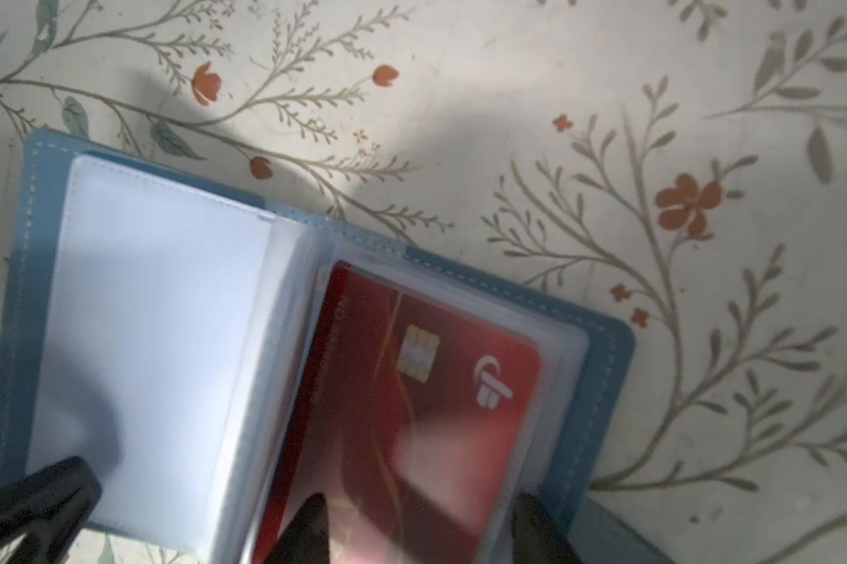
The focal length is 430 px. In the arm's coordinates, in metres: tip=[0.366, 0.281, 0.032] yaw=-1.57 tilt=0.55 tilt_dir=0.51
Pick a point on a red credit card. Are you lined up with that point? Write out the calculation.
Red credit card: at (417, 379)
Spot straight below the gripper: (424, 508)
Offset right in the image ≈ -0.002 m
Offset up in the image ≈ 0.028 m
Image right, in the arm's axes = (cos(yaw), sin(yaw)) = (cos(-1.57), sin(-1.57)) = (0.001, -1.000)
Image up, in the arm's axes = (-sin(yaw), cos(yaw)) = (1.000, 0.001)
Move = offset right × image right + offset up × image up = -0.002 × (0.001, -1.000) + 0.028 × (1.000, 0.001) = (0.028, 0.002) m
Goal = tip + move = (0.366, 0.281) + (0.028, 0.002) = (0.394, 0.283) m
Distance to move = √(0.028² + 0.002²) = 0.028 m
Lined up (within 0.02 m)? 0.028 ≥ 0.02, so no
